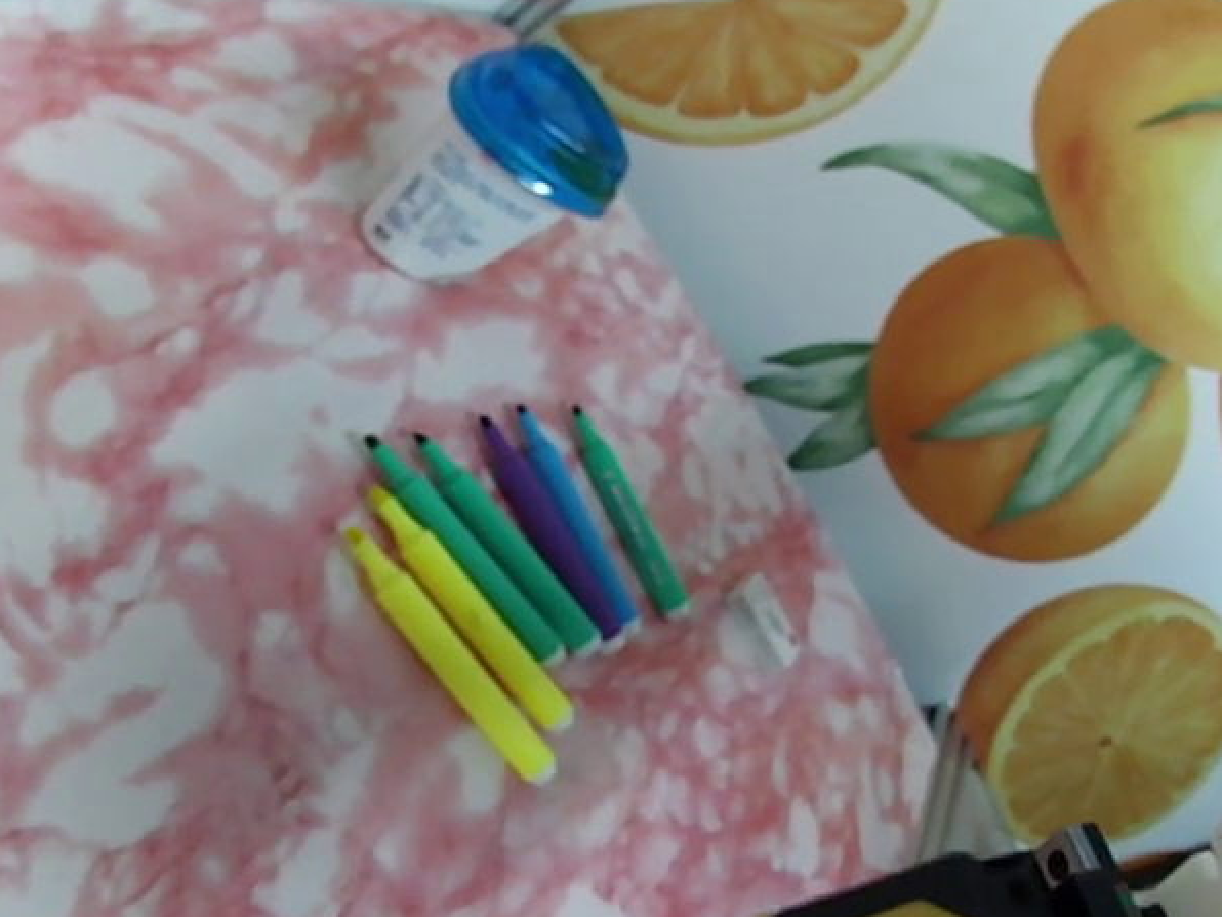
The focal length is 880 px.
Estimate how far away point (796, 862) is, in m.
0.472
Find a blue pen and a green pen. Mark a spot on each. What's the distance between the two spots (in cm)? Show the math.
Blue pen: pixel (546, 456), depth ≈ 40.9 cm
Green pen: pixel (626, 513), depth ≈ 45.0 cm
Offset in the image plane ≈ 4.4 cm
Depth offset = 45.0 − 40.9 = 4.1 cm
Straight-line distance = √(offset in the image plane² + depth offset²) = √(4.4² + 4.1²) = 6.0 cm
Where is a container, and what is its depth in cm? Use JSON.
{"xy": [527, 150], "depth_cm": 32.3}
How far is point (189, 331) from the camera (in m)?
0.283
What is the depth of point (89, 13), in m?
0.264
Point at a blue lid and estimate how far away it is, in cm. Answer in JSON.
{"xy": [523, 101], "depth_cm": 32.5}
